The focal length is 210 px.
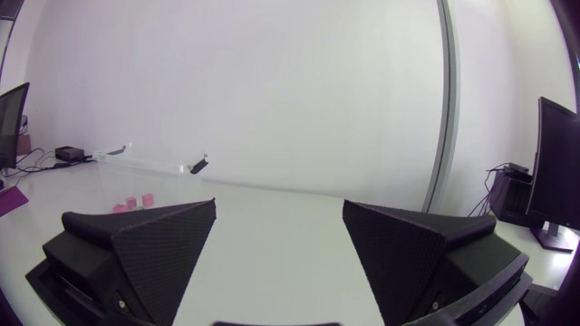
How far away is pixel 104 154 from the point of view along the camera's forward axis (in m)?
0.367

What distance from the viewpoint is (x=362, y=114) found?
75.6cm

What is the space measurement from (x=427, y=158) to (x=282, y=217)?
715 millimetres

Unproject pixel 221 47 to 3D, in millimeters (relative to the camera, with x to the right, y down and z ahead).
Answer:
(-240, -419, 721)

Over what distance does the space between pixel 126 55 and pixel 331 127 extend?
1037mm

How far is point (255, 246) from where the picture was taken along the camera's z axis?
421 millimetres

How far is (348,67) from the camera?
724 mm

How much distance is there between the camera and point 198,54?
727 mm

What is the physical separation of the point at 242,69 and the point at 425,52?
820 millimetres

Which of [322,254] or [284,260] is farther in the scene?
[322,254]

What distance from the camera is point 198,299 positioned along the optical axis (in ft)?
0.807

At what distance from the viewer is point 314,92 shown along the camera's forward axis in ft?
2.451

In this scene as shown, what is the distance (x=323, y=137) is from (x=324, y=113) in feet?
0.296

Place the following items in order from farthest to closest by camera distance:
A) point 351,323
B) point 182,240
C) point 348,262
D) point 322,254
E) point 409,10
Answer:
point 409,10 > point 322,254 > point 348,262 > point 351,323 > point 182,240

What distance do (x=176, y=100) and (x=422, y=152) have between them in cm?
109.8

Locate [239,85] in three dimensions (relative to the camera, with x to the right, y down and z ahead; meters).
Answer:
(-0.161, -0.256, 0.748)

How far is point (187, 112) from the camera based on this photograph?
77.1cm

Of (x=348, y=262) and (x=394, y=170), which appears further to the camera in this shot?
(x=394, y=170)

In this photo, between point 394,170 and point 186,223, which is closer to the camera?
point 186,223

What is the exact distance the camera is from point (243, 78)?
743 millimetres

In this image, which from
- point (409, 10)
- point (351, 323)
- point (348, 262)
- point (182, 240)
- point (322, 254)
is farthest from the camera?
point (409, 10)

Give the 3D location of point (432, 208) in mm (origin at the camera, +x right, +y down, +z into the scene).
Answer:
(534, 199, 567)

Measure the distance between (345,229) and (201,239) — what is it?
523mm
